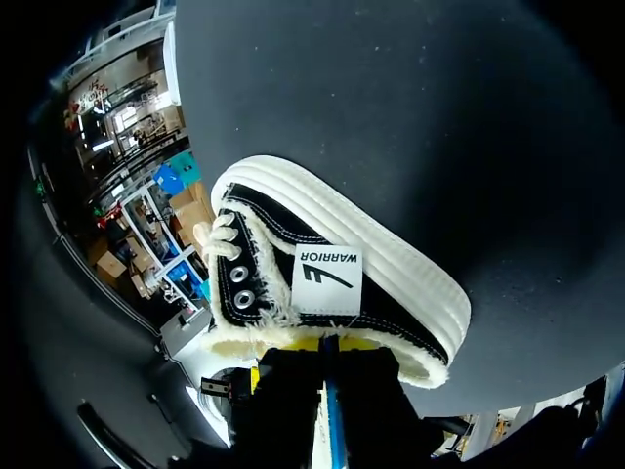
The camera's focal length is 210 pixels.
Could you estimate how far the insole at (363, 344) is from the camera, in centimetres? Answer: approx. 9.0 cm
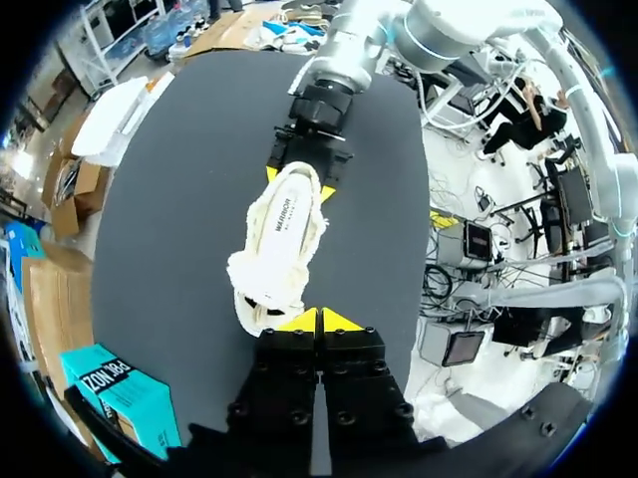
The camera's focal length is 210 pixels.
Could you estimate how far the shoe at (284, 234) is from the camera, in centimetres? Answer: approx. 30.2 cm
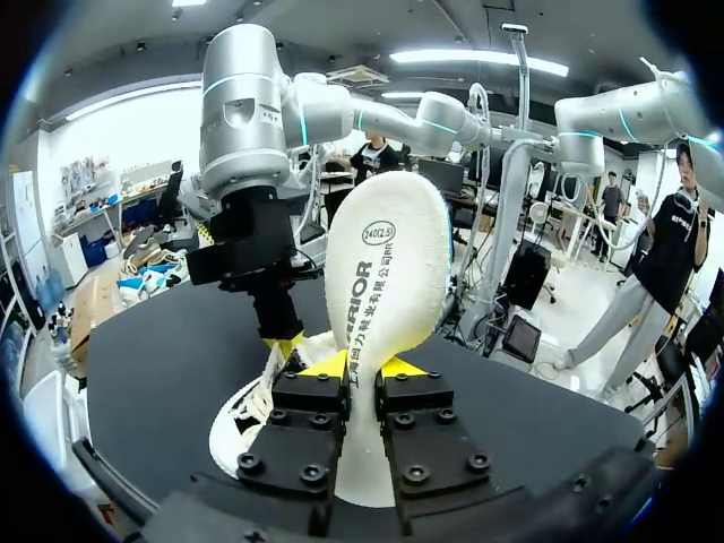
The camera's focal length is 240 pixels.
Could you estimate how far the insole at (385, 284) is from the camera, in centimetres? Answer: approx. 10.2 cm
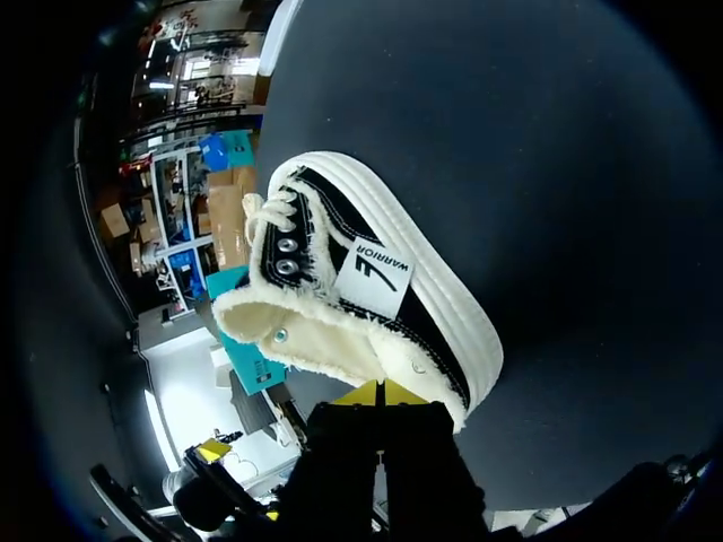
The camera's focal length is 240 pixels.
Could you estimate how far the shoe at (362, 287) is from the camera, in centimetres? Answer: approx. 11.8 cm
